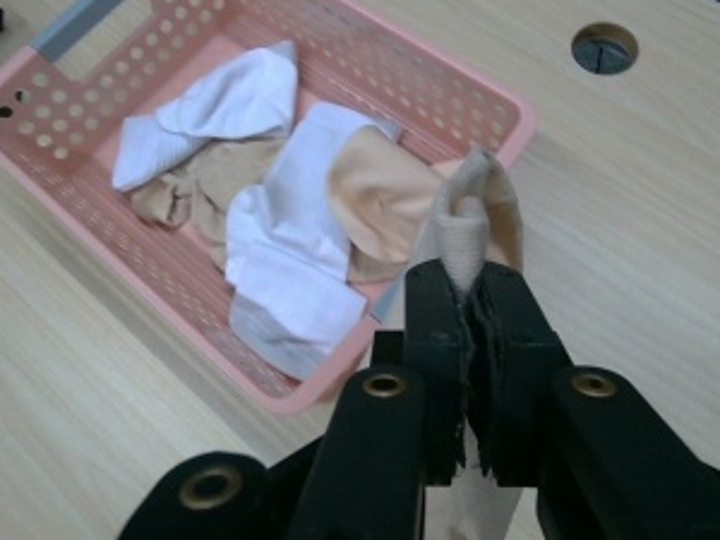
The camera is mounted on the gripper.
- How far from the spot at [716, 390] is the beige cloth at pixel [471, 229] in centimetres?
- 27.5 centimeters
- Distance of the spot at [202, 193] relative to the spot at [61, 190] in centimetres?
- 8.6 centimeters
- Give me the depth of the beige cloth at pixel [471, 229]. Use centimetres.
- 10.4 centimeters
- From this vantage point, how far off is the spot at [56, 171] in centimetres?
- 39.7 centimeters
